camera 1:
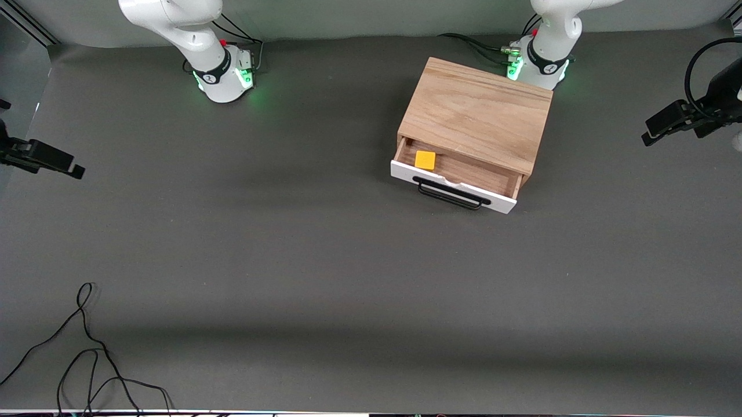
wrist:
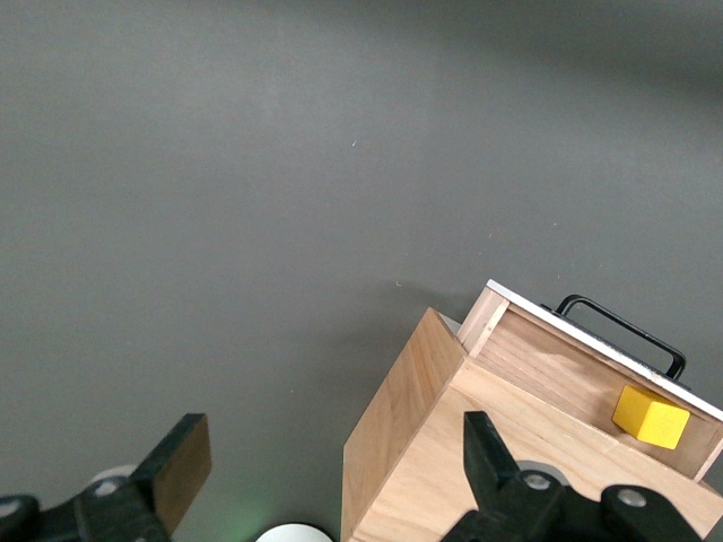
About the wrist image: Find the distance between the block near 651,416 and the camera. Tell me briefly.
48.5 cm, roughly.
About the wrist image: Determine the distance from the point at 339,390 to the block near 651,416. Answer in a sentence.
They're about 39.9 cm apart.
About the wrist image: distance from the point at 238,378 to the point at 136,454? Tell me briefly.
Approximately 20.7 cm.
